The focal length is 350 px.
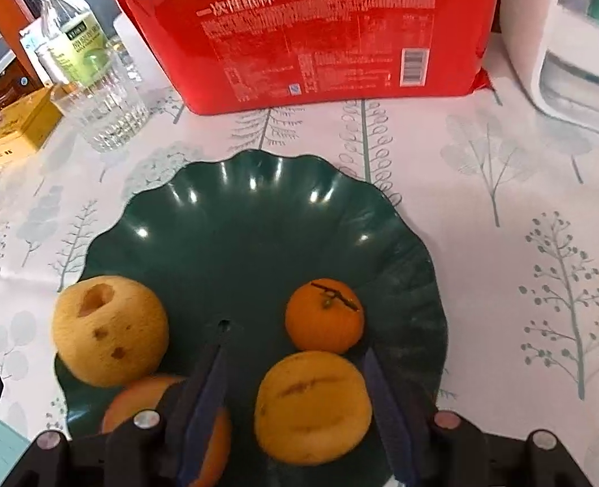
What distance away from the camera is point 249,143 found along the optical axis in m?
0.279

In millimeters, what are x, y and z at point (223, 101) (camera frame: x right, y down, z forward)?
(-67, -128, 288)

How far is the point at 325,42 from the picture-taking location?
0.226m

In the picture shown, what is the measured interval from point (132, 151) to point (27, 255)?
0.154m

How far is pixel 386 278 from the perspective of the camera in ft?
0.610

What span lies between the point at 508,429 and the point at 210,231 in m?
0.224

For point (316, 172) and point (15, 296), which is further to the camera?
point (15, 296)

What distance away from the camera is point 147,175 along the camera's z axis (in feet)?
0.936

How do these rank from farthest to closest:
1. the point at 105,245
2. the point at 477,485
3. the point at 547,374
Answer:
the point at 105,245 → the point at 547,374 → the point at 477,485

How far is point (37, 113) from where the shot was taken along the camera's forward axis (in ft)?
1.162

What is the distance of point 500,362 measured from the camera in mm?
164

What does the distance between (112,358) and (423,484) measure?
0.148 metres

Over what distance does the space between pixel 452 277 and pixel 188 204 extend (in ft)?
0.598

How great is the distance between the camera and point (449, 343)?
176 mm

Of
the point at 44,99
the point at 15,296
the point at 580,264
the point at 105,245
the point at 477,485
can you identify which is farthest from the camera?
the point at 44,99

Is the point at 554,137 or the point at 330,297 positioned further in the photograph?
the point at 554,137

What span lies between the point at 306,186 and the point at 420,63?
0.470ft

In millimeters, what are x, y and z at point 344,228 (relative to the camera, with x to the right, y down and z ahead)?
(27, -9, 207)

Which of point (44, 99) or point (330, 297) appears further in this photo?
point (44, 99)

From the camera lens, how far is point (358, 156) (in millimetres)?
252

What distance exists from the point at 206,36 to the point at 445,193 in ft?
0.678

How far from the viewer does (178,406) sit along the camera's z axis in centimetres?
7.9

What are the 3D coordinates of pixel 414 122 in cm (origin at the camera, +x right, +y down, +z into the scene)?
(9.5, -10.0, 26.2)
